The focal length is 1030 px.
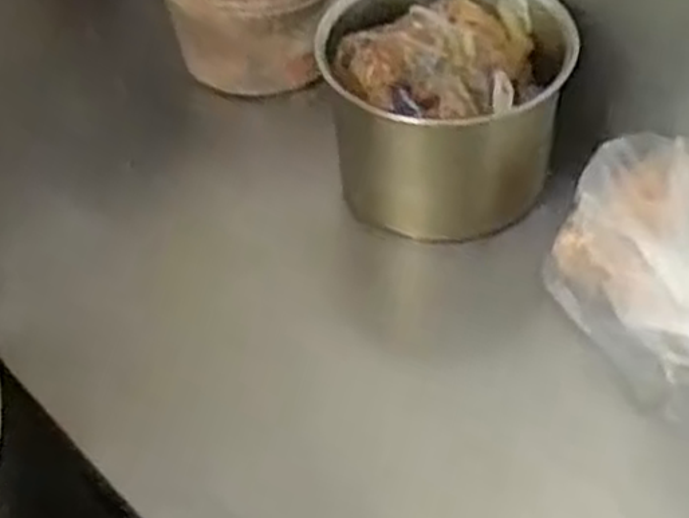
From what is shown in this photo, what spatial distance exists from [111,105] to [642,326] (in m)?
0.495

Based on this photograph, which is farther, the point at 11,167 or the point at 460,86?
the point at 11,167

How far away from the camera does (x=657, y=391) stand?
562mm

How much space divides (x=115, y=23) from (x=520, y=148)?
388 mm

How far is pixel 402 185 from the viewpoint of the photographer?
65.4 cm

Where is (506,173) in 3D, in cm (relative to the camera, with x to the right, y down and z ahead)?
(10.1, -5.3, 64.7)

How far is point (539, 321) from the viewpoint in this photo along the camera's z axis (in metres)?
0.670

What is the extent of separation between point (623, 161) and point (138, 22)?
44.0cm

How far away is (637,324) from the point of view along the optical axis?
56.8cm

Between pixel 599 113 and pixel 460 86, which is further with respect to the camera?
pixel 599 113

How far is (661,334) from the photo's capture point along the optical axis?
0.559m

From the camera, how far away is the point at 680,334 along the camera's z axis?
55.2cm

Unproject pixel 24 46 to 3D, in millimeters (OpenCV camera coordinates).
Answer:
(-258, -171, 824)

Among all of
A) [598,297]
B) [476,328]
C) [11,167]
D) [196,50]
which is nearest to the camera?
[598,297]

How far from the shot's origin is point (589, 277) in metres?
0.588

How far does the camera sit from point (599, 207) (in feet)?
1.923

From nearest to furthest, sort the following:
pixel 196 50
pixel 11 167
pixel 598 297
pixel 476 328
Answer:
pixel 598 297
pixel 476 328
pixel 196 50
pixel 11 167

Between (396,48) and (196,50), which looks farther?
(196,50)

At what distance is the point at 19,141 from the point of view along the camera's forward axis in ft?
2.765

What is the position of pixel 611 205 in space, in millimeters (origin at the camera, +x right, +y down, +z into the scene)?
(151, -30, 585)

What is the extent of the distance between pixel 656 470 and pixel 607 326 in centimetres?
8.1

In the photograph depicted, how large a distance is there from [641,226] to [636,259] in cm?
2.0

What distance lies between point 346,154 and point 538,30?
145 millimetres
